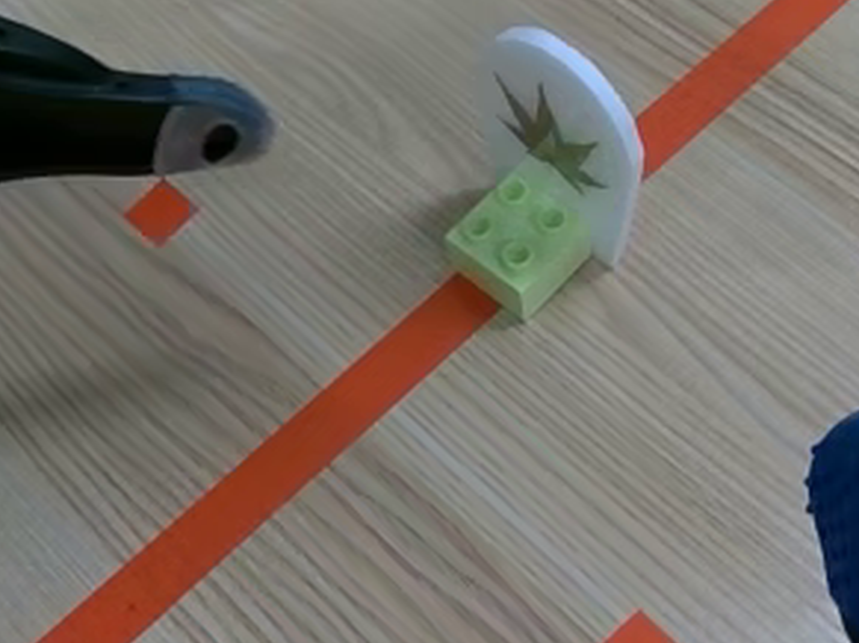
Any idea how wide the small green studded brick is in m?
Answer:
0.038
